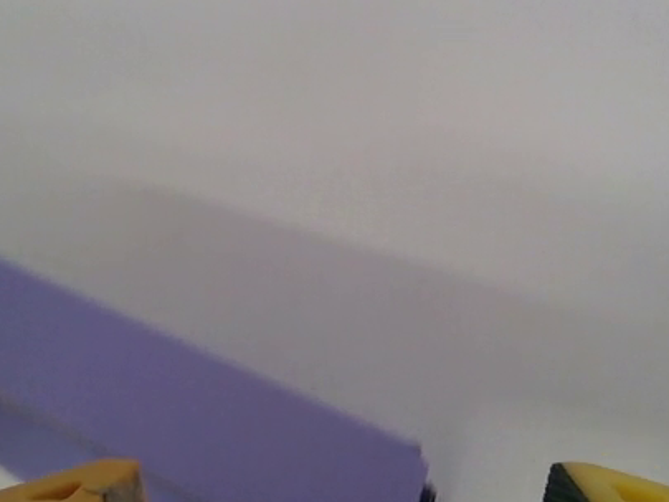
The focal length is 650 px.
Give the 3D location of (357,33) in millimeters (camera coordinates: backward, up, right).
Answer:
(-341, 114, 12)

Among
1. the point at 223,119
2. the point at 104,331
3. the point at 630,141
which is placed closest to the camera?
the point at 104,331

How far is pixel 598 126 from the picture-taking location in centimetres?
29.2

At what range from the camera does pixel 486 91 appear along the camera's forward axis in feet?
1.021

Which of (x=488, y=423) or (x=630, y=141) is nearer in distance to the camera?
(x=488, y=423)

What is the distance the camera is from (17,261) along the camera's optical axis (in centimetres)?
31.9

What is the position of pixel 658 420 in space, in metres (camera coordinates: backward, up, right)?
(-0.237, -0.063, 0.121)

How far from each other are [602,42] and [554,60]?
0.025 meters

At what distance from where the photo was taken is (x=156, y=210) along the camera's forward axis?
31.7 cm

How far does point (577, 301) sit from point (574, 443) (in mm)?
57

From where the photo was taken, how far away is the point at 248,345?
279 millimetres

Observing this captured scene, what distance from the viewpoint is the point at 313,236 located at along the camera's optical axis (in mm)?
295

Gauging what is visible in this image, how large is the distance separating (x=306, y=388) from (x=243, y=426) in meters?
0.108

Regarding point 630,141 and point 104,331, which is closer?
point 104,331

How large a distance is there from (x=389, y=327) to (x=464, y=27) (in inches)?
6.47

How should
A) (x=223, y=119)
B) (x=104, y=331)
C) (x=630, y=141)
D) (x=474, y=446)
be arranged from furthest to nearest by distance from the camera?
(x=223, y=119)
(x=630, y=141)
(x=474, y=446)
(x=104, y=331)

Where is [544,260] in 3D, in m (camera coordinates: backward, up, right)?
(-0.271, -0.004, 0.088)

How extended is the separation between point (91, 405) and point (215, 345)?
122mm

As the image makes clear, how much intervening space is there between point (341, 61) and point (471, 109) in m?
0.074

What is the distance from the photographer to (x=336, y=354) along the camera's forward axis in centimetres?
27.0

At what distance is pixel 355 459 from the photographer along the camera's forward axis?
0.510 ft

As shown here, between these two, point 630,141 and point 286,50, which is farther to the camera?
point 286,50

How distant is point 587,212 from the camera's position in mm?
276
